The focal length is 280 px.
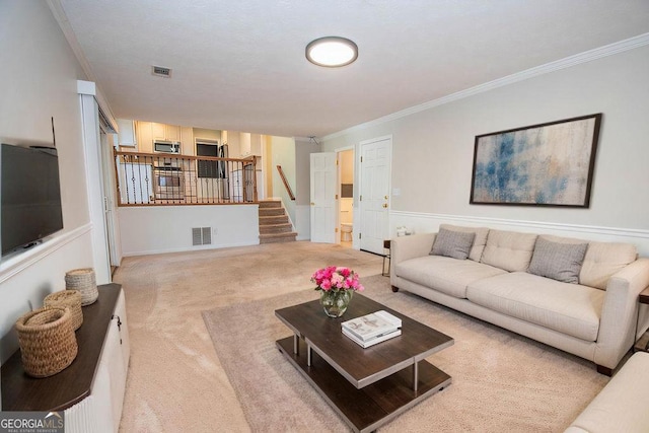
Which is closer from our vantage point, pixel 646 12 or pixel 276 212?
pixel 646 12

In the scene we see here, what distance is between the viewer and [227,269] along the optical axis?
4191 mm

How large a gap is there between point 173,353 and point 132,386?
0.36m

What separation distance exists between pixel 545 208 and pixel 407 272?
59.5 inches

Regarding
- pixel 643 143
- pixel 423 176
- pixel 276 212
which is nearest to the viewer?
pixel 643 143

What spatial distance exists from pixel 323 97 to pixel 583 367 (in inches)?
140

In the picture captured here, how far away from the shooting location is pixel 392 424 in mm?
1425

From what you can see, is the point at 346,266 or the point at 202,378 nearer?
the point at 202,378

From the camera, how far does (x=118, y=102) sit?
3.82 m

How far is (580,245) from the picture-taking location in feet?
7.69

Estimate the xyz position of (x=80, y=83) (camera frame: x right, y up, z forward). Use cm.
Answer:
(-216, 118, 248)

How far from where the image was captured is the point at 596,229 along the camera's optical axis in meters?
2.51

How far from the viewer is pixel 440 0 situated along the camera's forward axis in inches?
71.7

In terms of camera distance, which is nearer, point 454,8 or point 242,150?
point 454,8

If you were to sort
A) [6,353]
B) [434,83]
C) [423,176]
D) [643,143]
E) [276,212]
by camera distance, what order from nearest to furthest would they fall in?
[6,353] → [643,143] → [434,83] → [423,176] → [276,212]

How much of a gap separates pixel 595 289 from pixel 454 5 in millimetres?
2328

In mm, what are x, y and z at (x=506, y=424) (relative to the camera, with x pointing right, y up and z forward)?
(928, -1060, 1428)

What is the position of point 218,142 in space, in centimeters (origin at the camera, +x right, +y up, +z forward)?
(-376, 262, 992)

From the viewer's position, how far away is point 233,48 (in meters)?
2.39

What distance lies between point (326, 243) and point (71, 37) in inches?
192

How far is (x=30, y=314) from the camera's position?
115 centimetres

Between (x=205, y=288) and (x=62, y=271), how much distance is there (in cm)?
169

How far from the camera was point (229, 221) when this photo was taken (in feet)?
19.2
